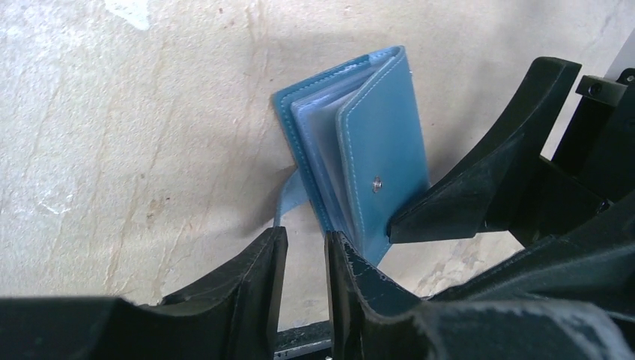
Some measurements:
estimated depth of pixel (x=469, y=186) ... 16.7 cm
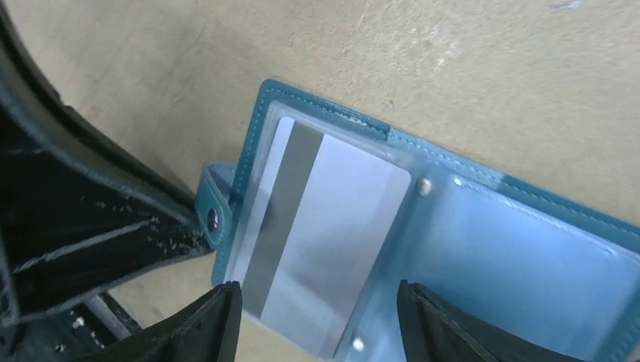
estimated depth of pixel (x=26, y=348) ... 29.2 cm
